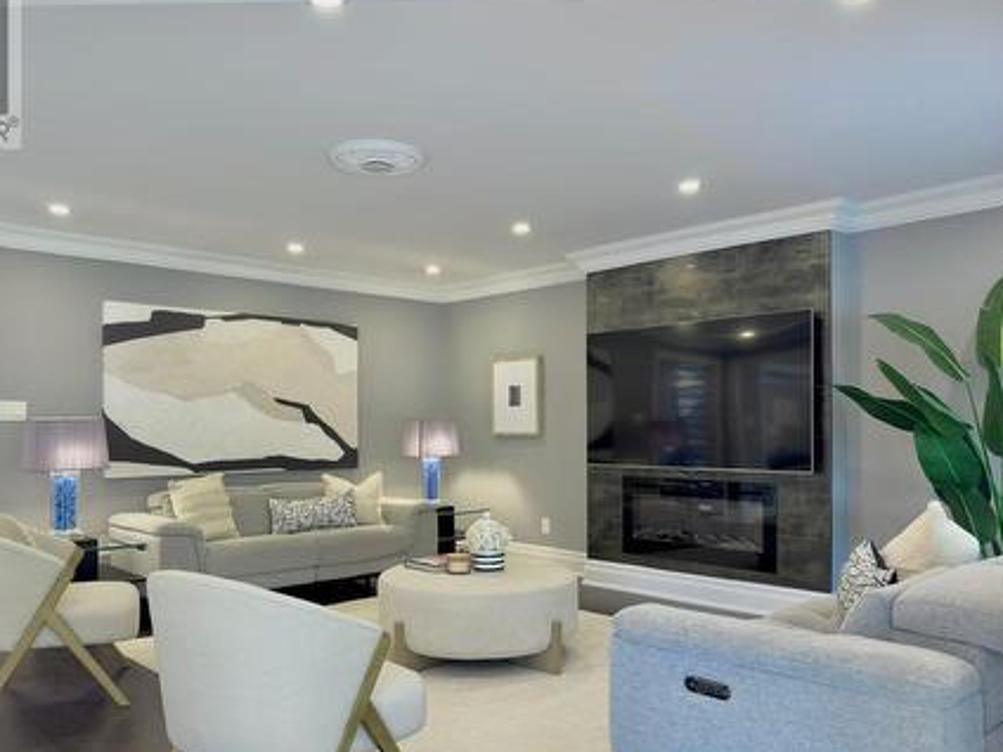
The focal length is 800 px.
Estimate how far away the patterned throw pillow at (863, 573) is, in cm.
284.0
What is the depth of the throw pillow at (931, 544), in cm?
289.8
